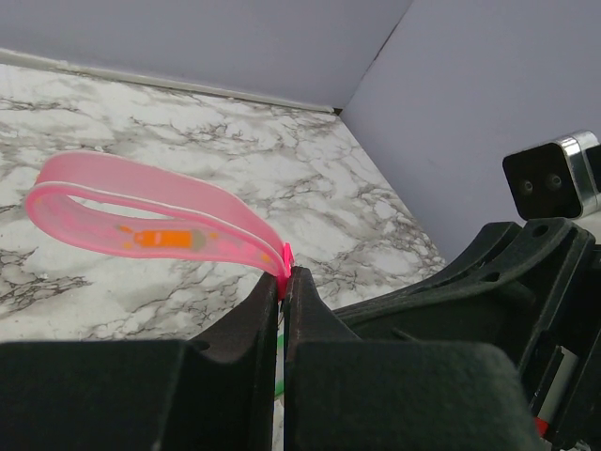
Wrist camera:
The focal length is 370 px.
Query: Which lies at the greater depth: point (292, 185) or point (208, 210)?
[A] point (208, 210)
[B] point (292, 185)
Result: B
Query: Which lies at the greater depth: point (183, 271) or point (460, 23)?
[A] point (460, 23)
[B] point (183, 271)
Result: A
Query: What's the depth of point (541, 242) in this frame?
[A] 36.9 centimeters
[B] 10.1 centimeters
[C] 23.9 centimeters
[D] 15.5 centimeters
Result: D
